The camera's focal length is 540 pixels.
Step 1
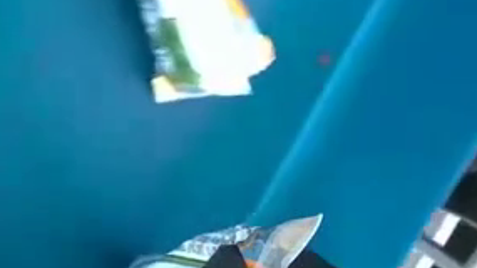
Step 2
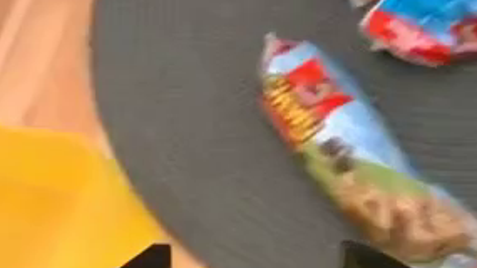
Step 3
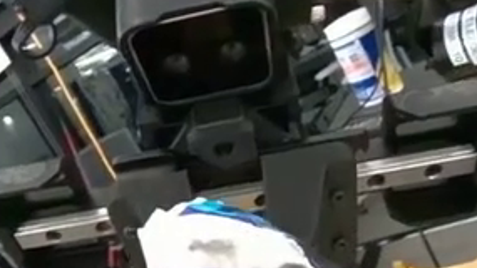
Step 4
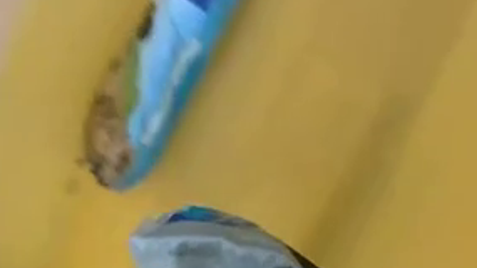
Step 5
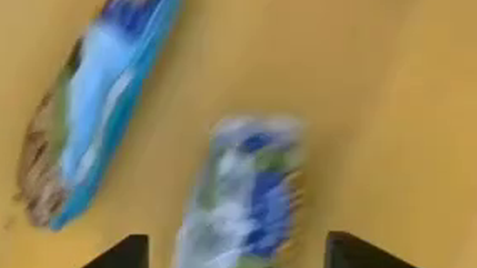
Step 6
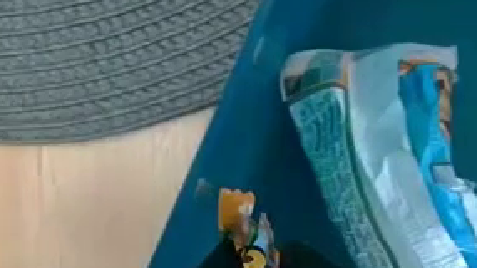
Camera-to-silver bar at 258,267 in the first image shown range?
I'd estimate 0.094m.

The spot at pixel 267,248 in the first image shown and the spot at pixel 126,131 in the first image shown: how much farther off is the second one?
Looks like 0.087m.

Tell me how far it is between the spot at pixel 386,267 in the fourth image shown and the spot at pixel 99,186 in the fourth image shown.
About 0.120m apart.

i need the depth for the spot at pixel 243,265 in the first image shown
Estimated at 0.092m.

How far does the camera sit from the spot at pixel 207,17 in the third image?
It's 0.164m away.

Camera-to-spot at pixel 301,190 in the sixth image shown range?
Estimated at 0.150m.

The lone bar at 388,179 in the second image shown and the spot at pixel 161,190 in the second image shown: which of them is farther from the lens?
That's the spot at pixel 161,190 in the second image shown.

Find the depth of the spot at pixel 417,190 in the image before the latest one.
0.191m.

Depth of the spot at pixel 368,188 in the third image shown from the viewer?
It's roughly 0.200m from the lens.

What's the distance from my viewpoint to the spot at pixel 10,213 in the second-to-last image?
It's 0.211m away.

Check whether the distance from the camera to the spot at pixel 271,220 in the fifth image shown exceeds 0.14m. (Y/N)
Y.

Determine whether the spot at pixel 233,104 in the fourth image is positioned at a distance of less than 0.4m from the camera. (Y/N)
Y.

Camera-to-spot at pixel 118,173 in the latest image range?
0.151m or so.

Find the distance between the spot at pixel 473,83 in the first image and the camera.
Approximately 0.201m.

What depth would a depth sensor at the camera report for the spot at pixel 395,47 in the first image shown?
0.225m from the camera.

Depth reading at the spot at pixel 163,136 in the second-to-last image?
That's 0.202m.

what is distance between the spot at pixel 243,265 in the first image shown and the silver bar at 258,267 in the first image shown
They're about 0.003m apart.

